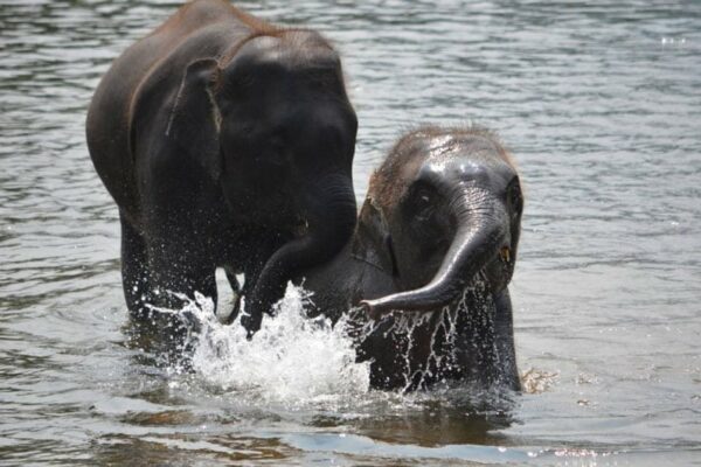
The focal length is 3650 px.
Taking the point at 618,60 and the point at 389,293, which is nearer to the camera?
the point at 389,293

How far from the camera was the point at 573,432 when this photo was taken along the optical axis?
1377cm

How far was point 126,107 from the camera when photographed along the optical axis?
18.4 meters

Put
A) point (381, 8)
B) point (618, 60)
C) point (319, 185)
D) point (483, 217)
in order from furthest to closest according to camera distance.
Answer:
point (381, 8) > point (618, 60) > point (319, 185) > point (483, 217)

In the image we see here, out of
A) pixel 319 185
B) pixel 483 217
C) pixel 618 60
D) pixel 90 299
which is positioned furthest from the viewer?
pixel 618 60

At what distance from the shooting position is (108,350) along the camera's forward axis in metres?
17.5

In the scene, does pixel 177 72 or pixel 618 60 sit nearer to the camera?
pixel 177 72

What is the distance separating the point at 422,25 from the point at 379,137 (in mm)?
12892

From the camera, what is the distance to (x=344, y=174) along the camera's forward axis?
15.7 m

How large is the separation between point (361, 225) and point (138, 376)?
1.76 metres

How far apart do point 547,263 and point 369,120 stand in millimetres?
8745

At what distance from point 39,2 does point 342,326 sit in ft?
98.0

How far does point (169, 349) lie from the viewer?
1742 cm

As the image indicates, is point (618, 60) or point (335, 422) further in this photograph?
point (618, 60)

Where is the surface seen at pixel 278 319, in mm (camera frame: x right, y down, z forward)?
(-305, 364, 15508)

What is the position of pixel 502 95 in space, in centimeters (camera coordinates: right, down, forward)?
(131, -119, 3142)

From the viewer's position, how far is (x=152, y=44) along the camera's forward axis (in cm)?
1889

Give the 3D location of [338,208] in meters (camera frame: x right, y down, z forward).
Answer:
(-0.05, -0.11, 15.44)

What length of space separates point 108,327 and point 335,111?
10.6ft

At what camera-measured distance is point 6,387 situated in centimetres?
1576

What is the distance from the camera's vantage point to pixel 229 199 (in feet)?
54.0

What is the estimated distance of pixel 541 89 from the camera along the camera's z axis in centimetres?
3216

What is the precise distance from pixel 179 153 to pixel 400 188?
10.2 ft
